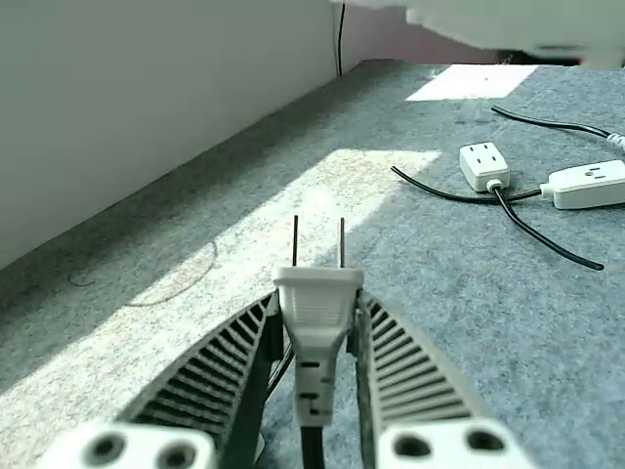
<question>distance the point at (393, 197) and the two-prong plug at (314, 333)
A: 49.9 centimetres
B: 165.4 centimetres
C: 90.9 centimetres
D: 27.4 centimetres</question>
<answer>D</answer>
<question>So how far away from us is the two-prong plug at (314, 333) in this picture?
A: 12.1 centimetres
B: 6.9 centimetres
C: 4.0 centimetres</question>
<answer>A</answer>
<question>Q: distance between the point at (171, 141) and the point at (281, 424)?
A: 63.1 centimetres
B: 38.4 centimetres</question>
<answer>B</answer>
